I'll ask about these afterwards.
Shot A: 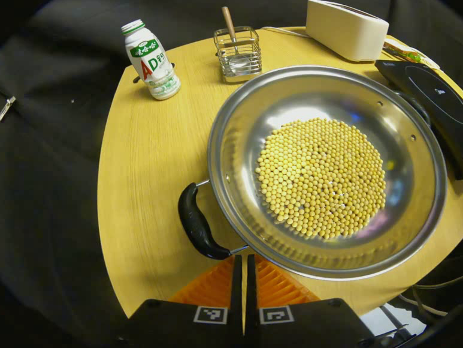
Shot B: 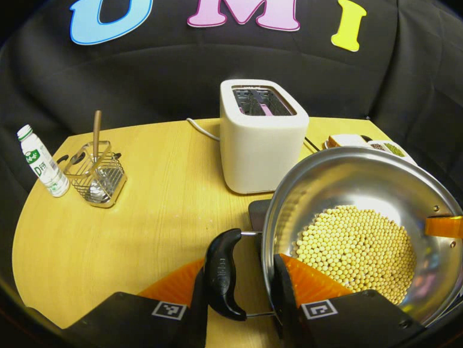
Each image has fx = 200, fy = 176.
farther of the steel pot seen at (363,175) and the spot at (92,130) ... spot at (92,130)
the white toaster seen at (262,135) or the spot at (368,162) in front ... spot at (368,162)
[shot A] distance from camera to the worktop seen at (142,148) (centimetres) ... 29.2
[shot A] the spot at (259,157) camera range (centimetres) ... 23.1
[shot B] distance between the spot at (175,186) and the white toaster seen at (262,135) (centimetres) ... 20.9
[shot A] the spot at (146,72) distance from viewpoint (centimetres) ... 26.3
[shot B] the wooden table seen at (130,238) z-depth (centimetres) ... 28.0
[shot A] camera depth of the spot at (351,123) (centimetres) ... 23.4
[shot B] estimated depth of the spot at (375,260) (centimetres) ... 15.1
